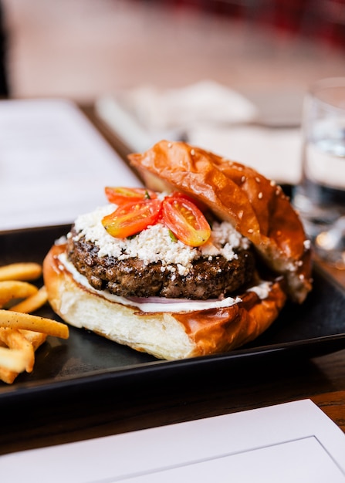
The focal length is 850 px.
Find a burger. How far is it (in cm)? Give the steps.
Pixel: (182, 256)
Edge pixels: (45, 286), (302, 231)
Size in the image = √((302 - 45)² + (286 - 231)²) = 263 px
True size ≈ 13.6 cm
Depth = focal length · true size / size in the image = 850 · 13.6 / 263 = 44.0 cm
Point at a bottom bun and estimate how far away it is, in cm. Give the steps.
Pixel: (159, 323)
Edge pixels: (50, 302), (263, 330)
Size in the image = √((263 - 50)² + (330 - 302)²) = 215 px
True size ≈ 10.9 cm
Depth = focal length · true size / size in the image = 850 · 10.9 / 215 = 43.1 cm
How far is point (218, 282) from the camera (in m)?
0.427
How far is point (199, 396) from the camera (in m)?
0.403
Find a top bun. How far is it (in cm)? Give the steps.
Pixel: (235, 205)
Edge pixels: (156, 143), (310, 262)
Size in the image = √((310 - 156)² + (262 - 143)²) = 195 px
True size ≈ 10.5 cm
Depth = focal length · true size / size in the image = 850 · 10.5 / 195 = 45.8 cm
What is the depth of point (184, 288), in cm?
42.2
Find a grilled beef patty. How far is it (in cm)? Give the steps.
Pixel: (159, 278)
Edge pixels: (76, 268), (250, 280)
Size in the image = √((250 - 76)² + (280 - 268)²) = 174 px
True size ≈ 8.8 cm
Depth = focal length · true size / size in the image = 850 · 8.8 / 174 = 43.0 cm
